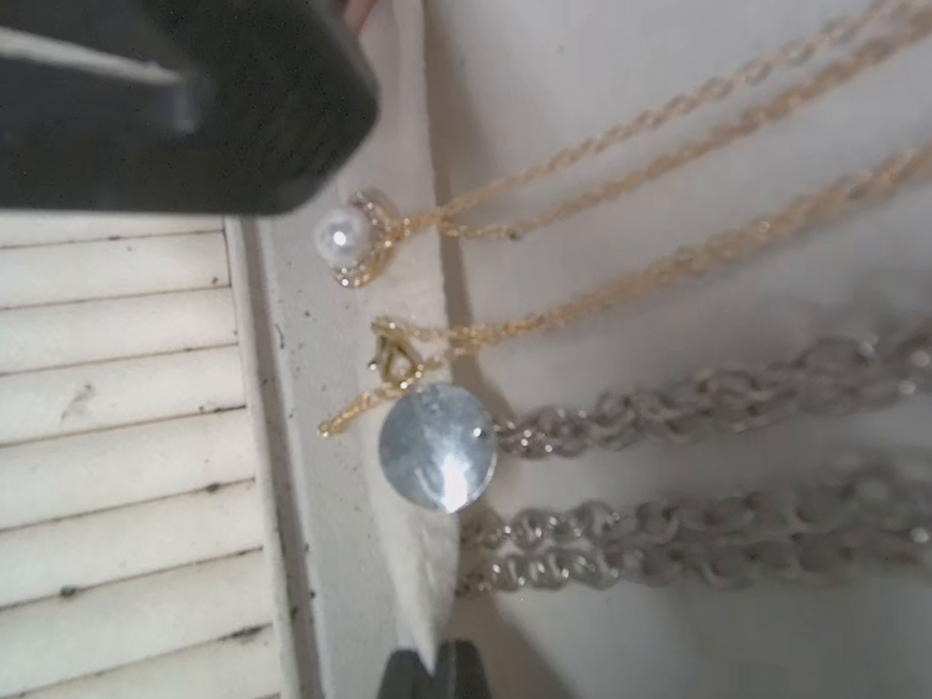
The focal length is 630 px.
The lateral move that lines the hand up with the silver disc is 0.002 m right.
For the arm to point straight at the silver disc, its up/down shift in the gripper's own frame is 0.025 m up.
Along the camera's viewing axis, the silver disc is 0.098 m out.
